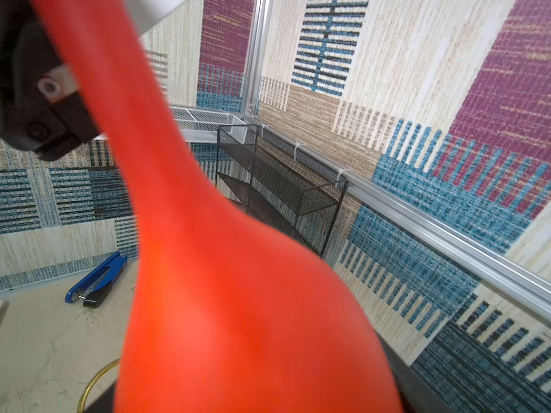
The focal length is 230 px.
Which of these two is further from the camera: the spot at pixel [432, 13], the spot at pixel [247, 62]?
the spot at pixel [247, 62]
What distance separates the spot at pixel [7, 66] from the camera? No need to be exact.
3 inches
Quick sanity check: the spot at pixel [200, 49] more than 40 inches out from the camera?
no
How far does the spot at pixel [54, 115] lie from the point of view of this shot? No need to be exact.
4 inches
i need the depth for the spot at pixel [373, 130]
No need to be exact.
17 inches
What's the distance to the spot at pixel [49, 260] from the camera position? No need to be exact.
23 inches
